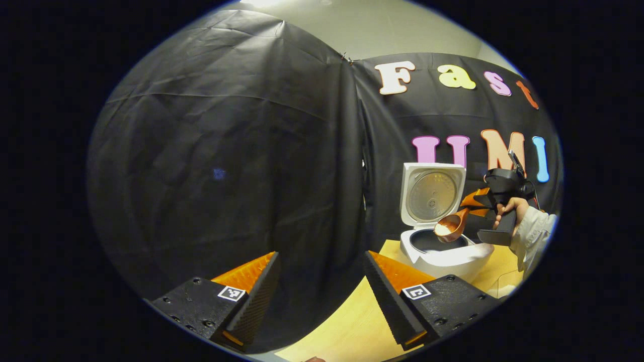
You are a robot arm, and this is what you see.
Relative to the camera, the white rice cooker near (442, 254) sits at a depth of 25.8 centimeters.
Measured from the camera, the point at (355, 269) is 85.1 centimeters away.
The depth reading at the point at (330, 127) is 64.0 centimeters.
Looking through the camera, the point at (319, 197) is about 59.5 centimeters away.
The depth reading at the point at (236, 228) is 33.4 centimeters.
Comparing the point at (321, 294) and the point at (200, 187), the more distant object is the point at (321, 294).
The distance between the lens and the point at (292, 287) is 48.8 centimeters.
